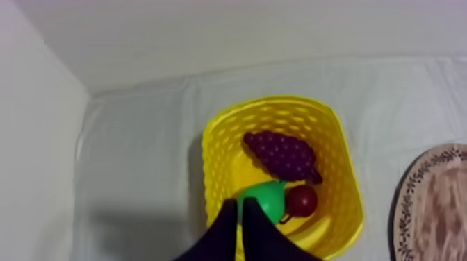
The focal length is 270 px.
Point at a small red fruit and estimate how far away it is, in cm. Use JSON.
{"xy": [302, 200], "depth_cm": 37.8}
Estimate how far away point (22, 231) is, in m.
0.303
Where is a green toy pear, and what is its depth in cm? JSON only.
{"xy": [267, 198], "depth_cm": 37.1}
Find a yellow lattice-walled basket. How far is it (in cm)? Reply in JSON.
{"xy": [278, 105], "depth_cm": 39.7}
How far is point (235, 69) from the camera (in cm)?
54.4
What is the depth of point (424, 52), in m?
0.499
